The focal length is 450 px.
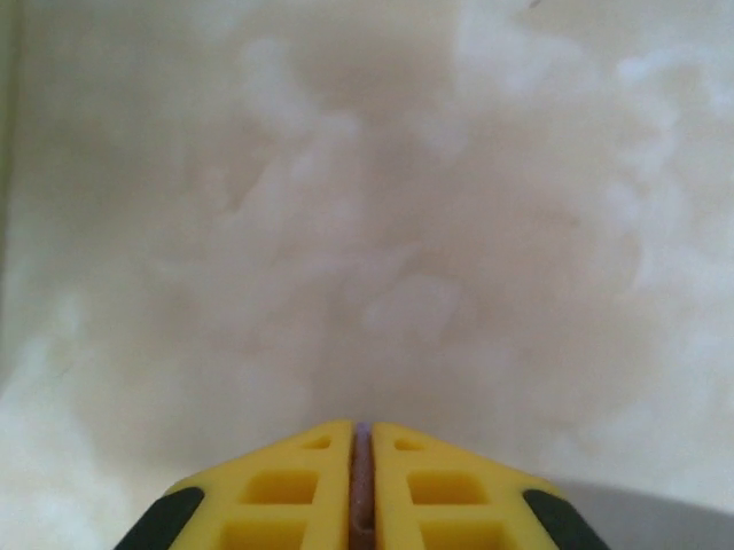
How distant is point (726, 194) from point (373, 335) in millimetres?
85

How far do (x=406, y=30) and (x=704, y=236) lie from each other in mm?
82

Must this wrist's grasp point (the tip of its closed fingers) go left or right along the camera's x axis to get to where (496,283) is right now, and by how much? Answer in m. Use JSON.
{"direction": "right", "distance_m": 0.030}

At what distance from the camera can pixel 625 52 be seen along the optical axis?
0.10 metres

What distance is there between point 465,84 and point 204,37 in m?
0.06

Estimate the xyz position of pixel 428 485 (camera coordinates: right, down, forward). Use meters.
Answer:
(0.011, 0.033, 0.072)

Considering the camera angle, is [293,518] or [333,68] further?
[333,68]

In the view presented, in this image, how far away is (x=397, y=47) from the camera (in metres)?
0.10

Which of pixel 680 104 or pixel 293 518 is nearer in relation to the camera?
pixel 293 518

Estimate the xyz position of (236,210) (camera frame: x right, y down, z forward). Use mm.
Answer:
(-28, -16, 104)

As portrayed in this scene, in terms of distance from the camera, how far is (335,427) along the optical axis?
86mm

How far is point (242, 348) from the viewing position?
103 mm

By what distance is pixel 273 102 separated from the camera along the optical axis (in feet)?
0.34

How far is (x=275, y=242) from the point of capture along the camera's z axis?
4.08 inches

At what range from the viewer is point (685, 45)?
101mm

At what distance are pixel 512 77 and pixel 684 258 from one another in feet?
0.18

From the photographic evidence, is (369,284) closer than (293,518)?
No

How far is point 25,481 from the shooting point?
104 millimetres

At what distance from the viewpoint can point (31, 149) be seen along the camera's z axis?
0.11 meters

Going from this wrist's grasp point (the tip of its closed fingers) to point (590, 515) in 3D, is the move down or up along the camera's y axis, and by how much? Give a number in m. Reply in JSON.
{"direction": "down", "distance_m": 0.018}

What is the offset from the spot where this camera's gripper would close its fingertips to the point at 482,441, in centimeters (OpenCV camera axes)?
(2.7, 0.2, 0.6)

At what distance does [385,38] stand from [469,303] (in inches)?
2.53

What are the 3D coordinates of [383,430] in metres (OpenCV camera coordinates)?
(0.005, 0.028, 0.085)

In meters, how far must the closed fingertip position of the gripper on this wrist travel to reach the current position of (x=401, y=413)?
0.01

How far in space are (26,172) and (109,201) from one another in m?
0.02
